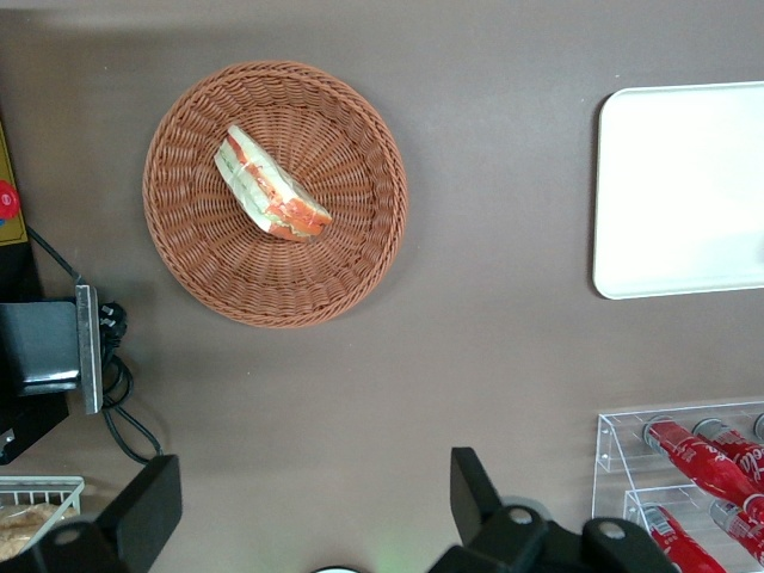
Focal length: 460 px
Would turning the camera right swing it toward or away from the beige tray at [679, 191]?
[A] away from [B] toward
B
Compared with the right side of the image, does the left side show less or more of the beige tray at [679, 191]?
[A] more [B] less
B
